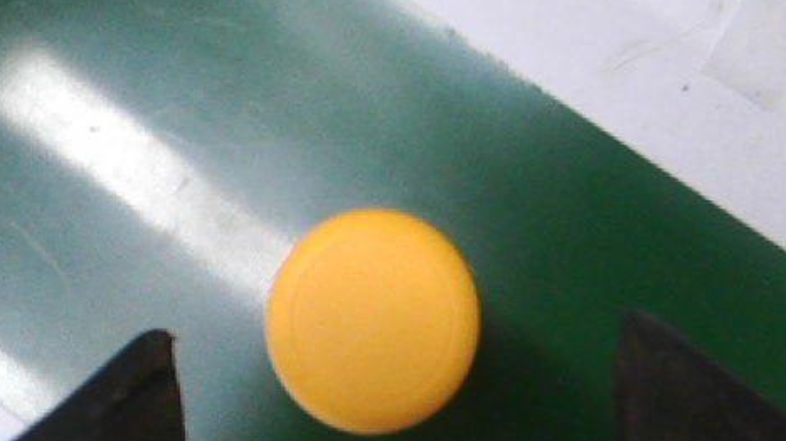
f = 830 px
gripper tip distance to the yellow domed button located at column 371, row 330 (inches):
1.2
